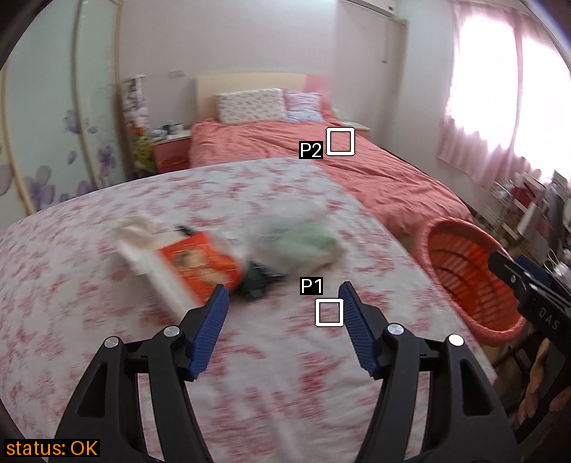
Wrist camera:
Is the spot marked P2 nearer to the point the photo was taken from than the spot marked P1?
No
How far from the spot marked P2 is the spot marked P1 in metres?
1.68
